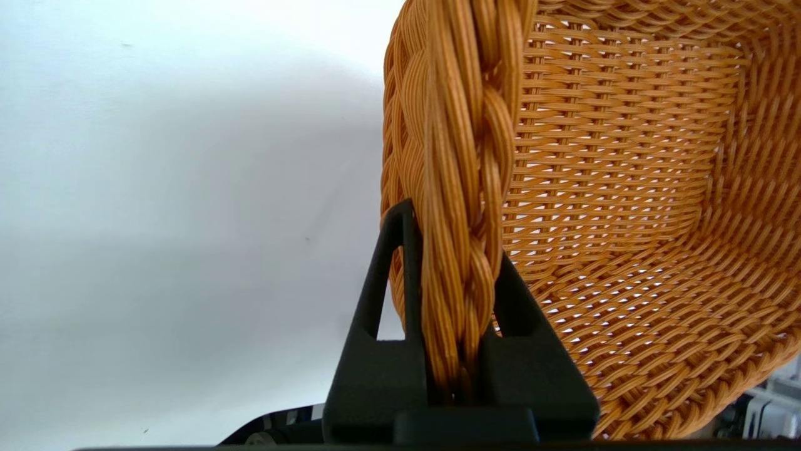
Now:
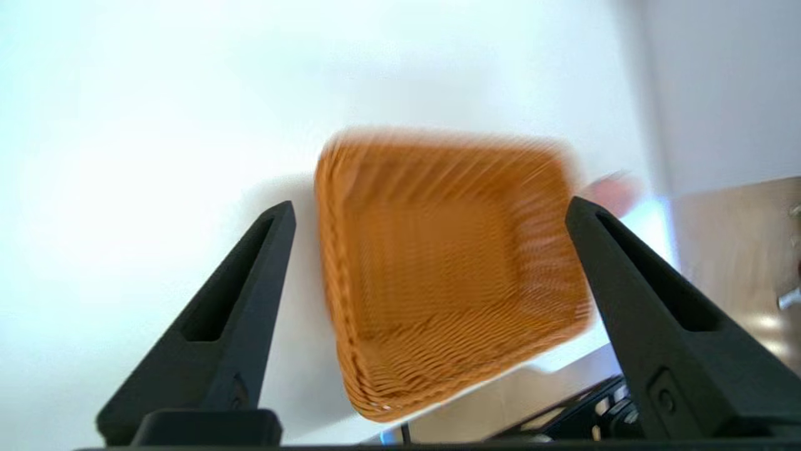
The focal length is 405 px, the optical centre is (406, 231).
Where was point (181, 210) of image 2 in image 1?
[280, 115]
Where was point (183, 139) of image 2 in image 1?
[303, 42]
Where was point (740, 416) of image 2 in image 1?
on the gripper
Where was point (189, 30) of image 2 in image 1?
out of view
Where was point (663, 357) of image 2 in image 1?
on the gripper
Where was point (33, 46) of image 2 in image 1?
out of view
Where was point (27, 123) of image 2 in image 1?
out of view
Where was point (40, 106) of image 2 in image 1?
out of view
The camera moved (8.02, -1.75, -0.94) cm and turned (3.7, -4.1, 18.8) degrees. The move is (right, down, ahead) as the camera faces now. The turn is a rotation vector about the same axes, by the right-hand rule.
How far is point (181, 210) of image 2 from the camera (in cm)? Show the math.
In image 1: (280, 115)
Lens distortion: small
Without the rotation = (280, 115) rotated by (-3.7, 4.1, -18.8) degrees = (287, 185)
Disparity in x = 287 − 181 = 106 px
Pixels from centre = 287 − 406 = -119 px
Depth = (focal length × move right − pixels from centre × move ahead) ÷ disparity = (405 × 8.02 − (-119) × (-0.94)) ÷ 106 = (3248.1 − 111.86) ÷ 106 = 3136.24 ÷ 106 = 29.6 cm
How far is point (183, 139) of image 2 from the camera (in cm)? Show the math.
In image 1: (303, 42)
Lens distortion: small
Without the rotation = (303, 42) rotated by (-3.7, 4.1, -18.8) degrees = (286, 112)
Disparity in x = 286 − 183 = 103 px
Pixels from centre = 286 − 406 = -120 px
Depth = (focal length × move right − pixels from centre × move ahead) ÷ disparity = (405 × 8.02 − (-120) × (-0.94)) ÷ 103 = (3248.1 − 112.8) ÷ 103 = 3135.3 ÷ 103 = 30.4 cm
